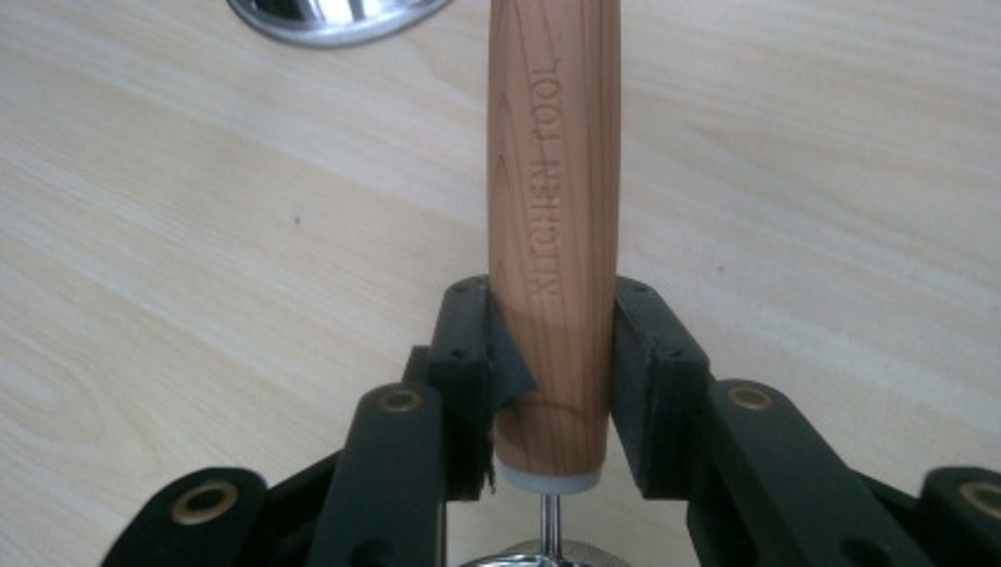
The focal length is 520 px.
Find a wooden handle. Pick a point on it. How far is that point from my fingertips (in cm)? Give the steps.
Where the fingertips would meet: pixel (540, 313), depth ≈ 11.2 cm
Wooden handle: pixel (553, 36), depth ≈ 8.4 cm
Ahead = object depth − fingertip depth = 8.4 − 11.2 = -2.8 cm
Right of the fingertips ≈ 0.0 cm
Down from the fingertips ≈ -4.7 cm
Total distance = √(ahead² + right² + down²) = √((-2.8)² + 0.0² + (-4.7)²) = 5.5 cm
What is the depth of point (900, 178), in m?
0.163
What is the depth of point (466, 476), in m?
0.079
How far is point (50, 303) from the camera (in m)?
0.216
